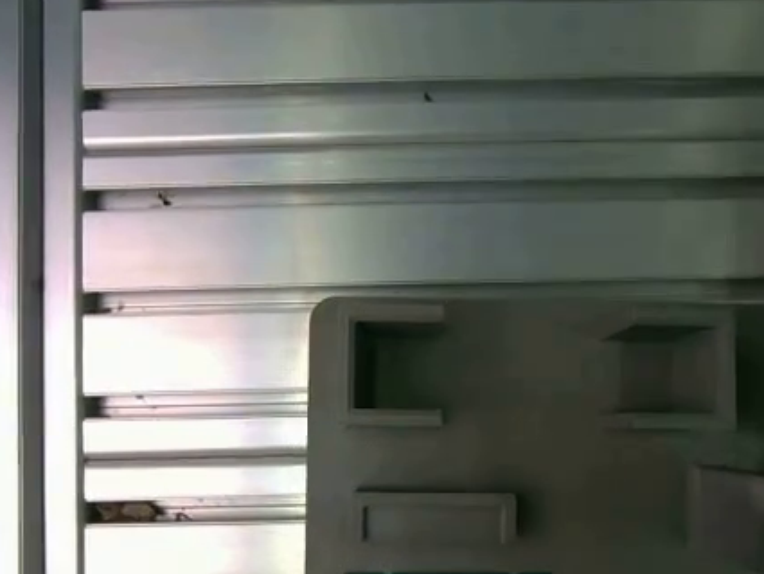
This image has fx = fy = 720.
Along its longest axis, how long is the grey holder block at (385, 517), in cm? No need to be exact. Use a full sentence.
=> The longest side of the grey holder block at (385, 517) is approximately 6 centimeters.
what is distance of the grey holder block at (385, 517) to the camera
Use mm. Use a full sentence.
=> The grey holder block at (385, 517) is at a depth of 249 millimeters.
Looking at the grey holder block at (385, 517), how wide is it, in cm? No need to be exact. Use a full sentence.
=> Edge to edge, the grey holder block at (385, 517) spans 2 centimeters.
